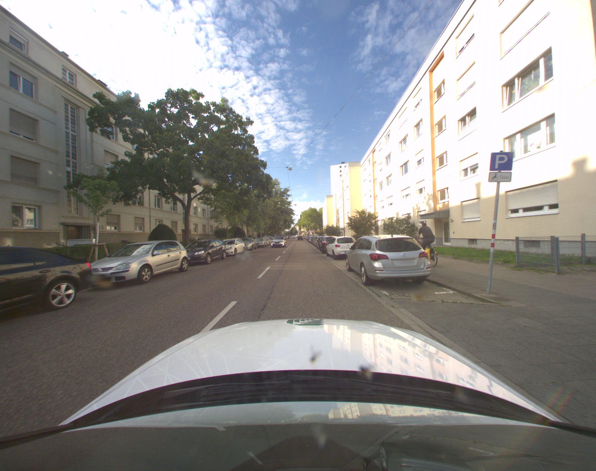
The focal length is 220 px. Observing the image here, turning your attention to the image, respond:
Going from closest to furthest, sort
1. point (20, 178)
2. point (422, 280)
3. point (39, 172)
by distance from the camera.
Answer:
point (422, 280) < point (20, 178) < point (39, 172)

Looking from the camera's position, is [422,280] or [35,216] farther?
[35,216]

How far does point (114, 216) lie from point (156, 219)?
655 cm

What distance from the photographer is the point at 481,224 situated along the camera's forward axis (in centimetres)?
1353

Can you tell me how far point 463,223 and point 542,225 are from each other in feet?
17.2

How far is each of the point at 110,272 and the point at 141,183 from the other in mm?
12388

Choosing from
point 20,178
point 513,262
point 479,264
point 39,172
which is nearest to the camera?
point 513,262

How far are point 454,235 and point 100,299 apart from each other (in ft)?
63.3

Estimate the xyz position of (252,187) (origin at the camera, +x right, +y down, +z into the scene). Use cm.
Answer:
(-471, -444, 2134)

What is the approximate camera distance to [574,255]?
8.51 metres

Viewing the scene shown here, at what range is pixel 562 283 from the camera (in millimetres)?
5664

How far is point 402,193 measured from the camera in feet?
83.6

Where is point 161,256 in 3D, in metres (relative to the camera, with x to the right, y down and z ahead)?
(-5.41, 0.84, 8.55)

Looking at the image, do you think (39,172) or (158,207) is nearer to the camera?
(39,172)

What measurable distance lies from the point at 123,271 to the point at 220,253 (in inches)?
311

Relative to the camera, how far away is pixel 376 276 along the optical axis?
19.8 ft

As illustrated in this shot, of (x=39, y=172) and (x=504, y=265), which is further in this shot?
(x=39, y=172)

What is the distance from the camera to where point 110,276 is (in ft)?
22.3

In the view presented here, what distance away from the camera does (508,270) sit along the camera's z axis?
7634 millimetres

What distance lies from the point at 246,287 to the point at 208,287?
1.19 metres

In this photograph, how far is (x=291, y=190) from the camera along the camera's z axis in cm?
6897

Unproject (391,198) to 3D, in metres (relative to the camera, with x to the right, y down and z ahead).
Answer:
(11.71, -4.66, 29.36)

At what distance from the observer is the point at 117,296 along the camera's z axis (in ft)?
19.1
